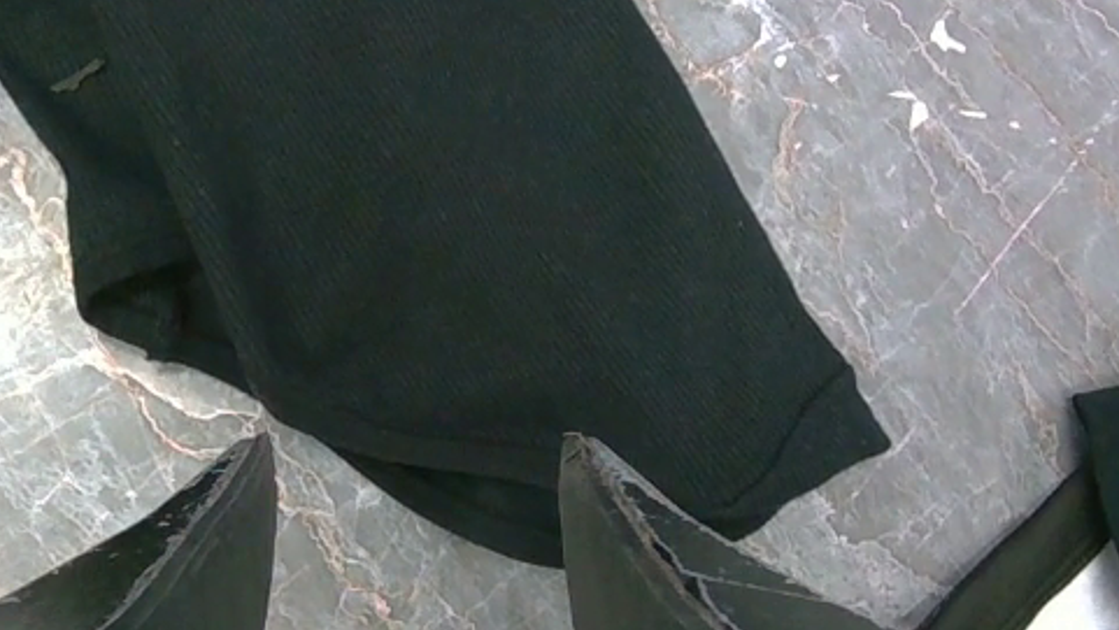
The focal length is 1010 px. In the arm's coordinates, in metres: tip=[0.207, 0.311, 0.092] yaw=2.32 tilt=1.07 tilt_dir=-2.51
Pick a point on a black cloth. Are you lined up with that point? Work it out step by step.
Black cloth: at (478, 277)
Spot straight below the gripper: (345, 477)
Error right in the image ≈ 0.027 m
Error up in the image ≈ 0.043 m
Image right, in the arm's axes = (cos(yaw), sin(yaw)) = (cos(2.32), sin(2.32)) = (-0.681, 0.732)
Image up, in the arm's axes = (-sin(yaw), cos(yaw)) = (-0.732, -0.681)
Move = error right * image right + error up * image up = 0.027 * (-0.681, 0.732) + 0.043 * (-0.732, -0.681) = (-0.050, -0.010) m
Target = tip + move = (0.207, 0.311) + (-0.050, -0.010) = (0.157, 0.301) m
Length of the move = sqrt((-0.050)^2 + (-0.010)^2) = 0.051 m
Lined up (within 0.02 m)? 0.051 >= 0.02, so no
